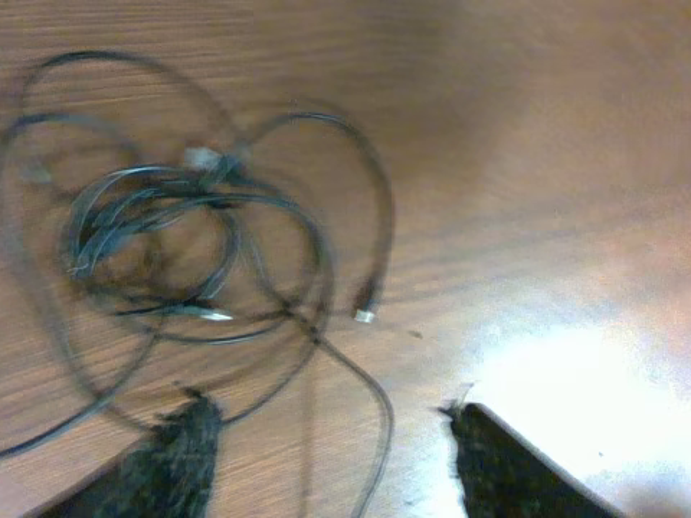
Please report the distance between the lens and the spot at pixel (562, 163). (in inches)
14.8 inches
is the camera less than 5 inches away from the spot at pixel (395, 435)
no
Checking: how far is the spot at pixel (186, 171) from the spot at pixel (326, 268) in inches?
4.2 inches
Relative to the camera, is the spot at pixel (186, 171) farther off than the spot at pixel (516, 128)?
no
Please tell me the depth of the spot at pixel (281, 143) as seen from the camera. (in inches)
11.9 inches
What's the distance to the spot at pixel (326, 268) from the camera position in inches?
12.2 inches
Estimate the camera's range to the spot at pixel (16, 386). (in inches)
9.9 inches
